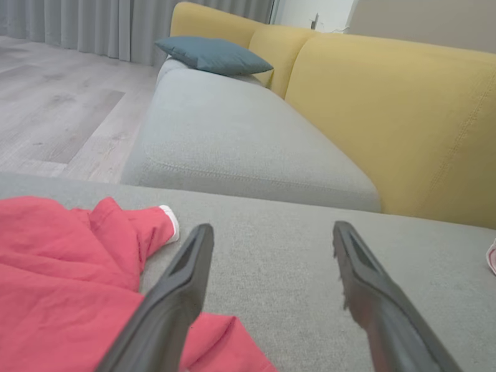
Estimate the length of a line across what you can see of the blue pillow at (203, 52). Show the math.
Real size ≈ 64.8 cm
Edges: (155, 42), (272, 67)
Size in the image = √((272 - 155)² + (67 - 42)²) = 120 px
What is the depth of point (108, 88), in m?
2.104
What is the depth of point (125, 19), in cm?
298.4
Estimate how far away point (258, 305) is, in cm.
24.8
